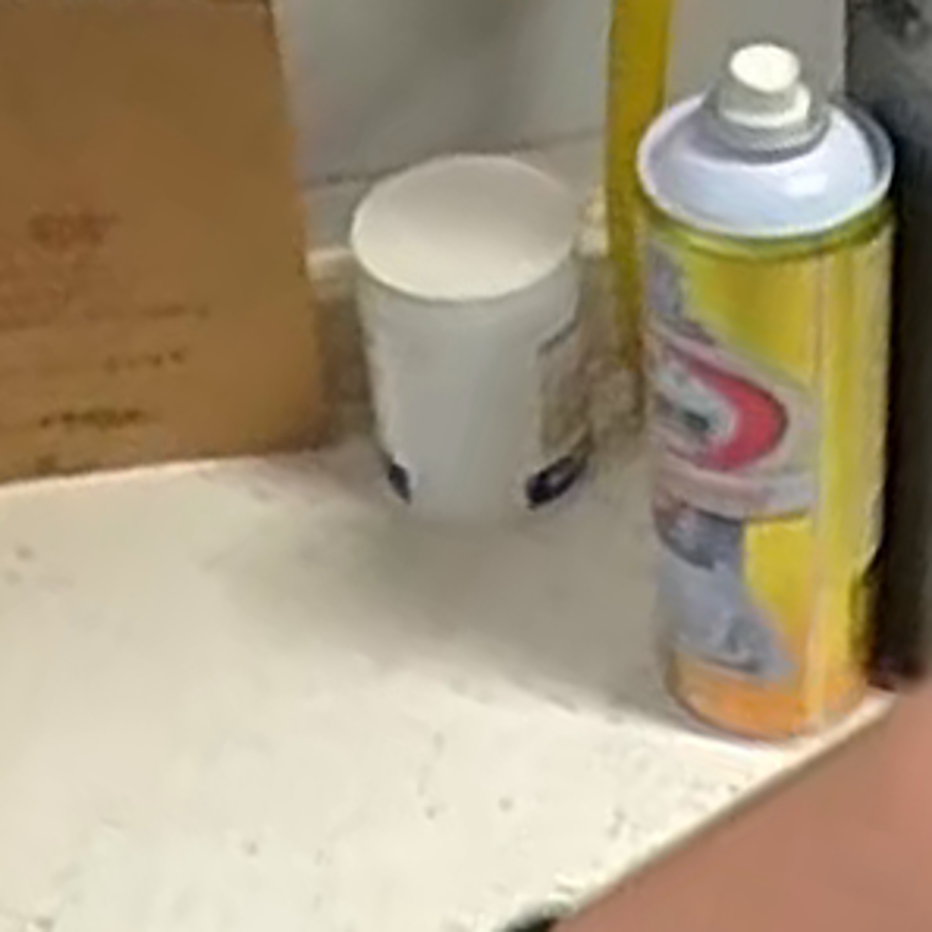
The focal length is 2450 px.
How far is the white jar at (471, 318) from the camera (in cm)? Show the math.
Opposite edges: (455, 155), (498, 524)
True span ≈ 11.5 cm
Span in the image = √((498 - 455)² + (524 - 155)²) = 371 px
Depth = focal length · true span / span in the image = 2450 · 11.5 / 371 = 75.9 cm
